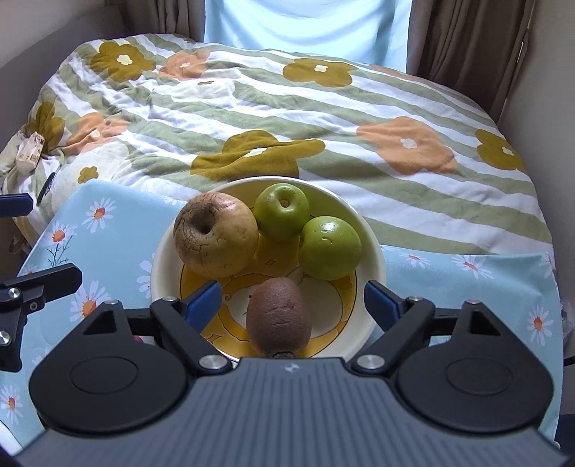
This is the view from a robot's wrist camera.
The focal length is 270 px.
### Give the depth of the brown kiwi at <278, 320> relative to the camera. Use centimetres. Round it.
Estimated at 18 cm.

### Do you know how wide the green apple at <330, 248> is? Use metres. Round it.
Somewhere near 0.05 m.

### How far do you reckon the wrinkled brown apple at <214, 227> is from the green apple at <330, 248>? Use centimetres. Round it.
About 9 cm, straight-line.

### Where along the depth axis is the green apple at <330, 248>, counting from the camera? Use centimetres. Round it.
I'd say 21 cm.

